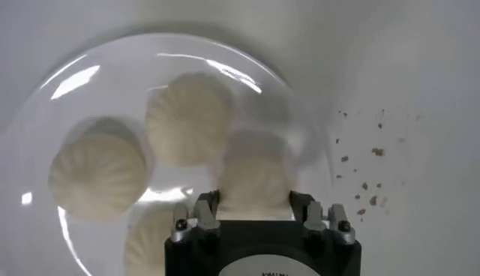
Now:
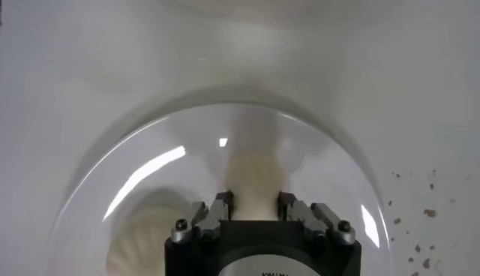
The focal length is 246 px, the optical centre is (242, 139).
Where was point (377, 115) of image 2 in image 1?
[324, 54]
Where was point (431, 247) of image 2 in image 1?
[379, 185]
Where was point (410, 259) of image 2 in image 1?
[357, 197]
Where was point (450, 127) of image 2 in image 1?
[400, 66]
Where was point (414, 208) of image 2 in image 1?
[362, 146]
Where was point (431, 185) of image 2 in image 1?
[380, 125]
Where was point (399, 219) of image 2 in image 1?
[346, 157]
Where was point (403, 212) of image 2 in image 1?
[351, 151]
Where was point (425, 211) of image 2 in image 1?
[373, 150]
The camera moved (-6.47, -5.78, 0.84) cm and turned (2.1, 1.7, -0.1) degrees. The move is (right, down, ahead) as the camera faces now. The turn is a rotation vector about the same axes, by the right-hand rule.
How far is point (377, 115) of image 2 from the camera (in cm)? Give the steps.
In image 1: (324, 54)
Lens distortion: small
Corrected for the turn = (324, 54) rotated by (-2.1, -1.7, 0.1) degrees = (315, 65)
Shift in x = 315 − 377 = -62 px
Pixels from centre = 315 − 242 = 73 px
Depth = (focal length × move right − pixels from centre × move ahead) ÷ shift = (246 × (-6.47) − 73 × 0.84) ÷ (-62) = (-1591.62 − 61.32) ÷ (-62) = -1652.94 ÷ (-62) = 26.7 cm
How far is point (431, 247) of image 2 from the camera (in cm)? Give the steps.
In image 1: (379, 185)
Lens distortion: small
Corrected for the turn = (379, 185) rotated by (-2.1, -1.7, 0.1) degrees = (370, 194)
Shift in x = 370 − 431 = -61 px
Pixels from centre = 370 − 242 = 128 px
Depth = (focal length × move right − pixels from centre × move ahead) ÷ shift = (246 × (-6.47) − 128 × 0.84) ÷ (-61) = (-1591.62 − 107.52) ÷ (-61) = -1699.14 ÷ (-61) = 27.9 cm
